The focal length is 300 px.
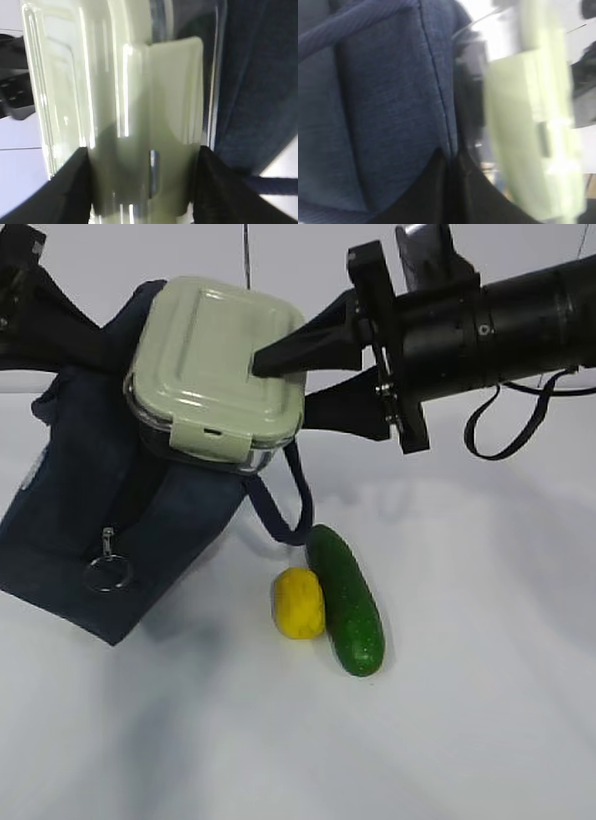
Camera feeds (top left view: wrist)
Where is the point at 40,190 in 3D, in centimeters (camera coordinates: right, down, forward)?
(-3.0, 2.2, 8.5)

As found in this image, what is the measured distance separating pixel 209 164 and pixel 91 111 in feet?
0.14

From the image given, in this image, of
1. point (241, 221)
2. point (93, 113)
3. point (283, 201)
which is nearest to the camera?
point (241, 221)

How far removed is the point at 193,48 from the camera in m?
0.09

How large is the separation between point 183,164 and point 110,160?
0.083 ft

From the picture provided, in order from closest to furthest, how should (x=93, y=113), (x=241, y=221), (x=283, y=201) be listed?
(x=241, y=221)
(x=93, y=113)
(x=283, y=201)

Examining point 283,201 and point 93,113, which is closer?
point 93,113

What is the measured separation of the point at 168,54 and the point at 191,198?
57 mm

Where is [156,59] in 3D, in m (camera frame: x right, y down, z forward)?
(0.002, -0.015, 0.084)

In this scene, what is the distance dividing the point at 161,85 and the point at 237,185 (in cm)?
3.6

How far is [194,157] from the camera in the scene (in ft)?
0.35

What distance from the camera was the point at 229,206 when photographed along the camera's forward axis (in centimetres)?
7.7

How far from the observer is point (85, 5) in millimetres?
87

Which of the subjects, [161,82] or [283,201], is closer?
[161,82]

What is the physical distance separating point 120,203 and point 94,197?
0.039 feet

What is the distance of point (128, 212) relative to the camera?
106 millimetres

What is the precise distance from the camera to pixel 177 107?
9.3 cm

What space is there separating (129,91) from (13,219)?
4.4cm

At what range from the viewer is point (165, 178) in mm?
102

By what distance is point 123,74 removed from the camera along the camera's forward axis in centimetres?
8.8

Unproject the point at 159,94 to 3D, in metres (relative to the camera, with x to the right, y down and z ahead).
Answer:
(0.003, -0.005, 0.089)

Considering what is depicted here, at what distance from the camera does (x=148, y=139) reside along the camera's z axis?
0.310 feet
